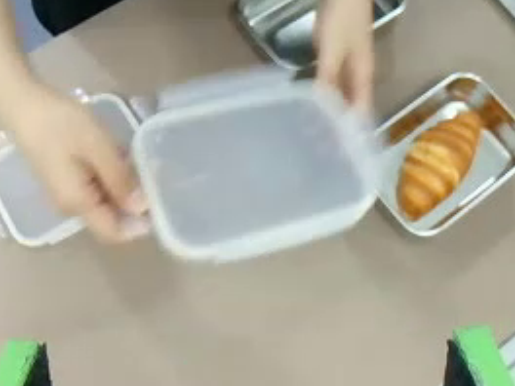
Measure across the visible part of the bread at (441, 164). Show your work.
Actual span ≈ 6.6 cm
Edge pixels: (411, 145), (462, 178)
Span in pixels = √((462 - 411)² + (178 - 145)²) = 61 px
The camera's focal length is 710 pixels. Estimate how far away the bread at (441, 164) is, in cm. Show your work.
Depth = focal length × actual span / span in pixels = 710 × 6.6 / 61 = 76.8 cm
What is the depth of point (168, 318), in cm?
73.0
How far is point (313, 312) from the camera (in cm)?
73.1
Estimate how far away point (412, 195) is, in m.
0.748
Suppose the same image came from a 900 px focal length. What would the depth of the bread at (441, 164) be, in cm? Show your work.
Depth = focal length × actual span / span in pixels = 900 × 6.6 / 61 = 97.4 cm
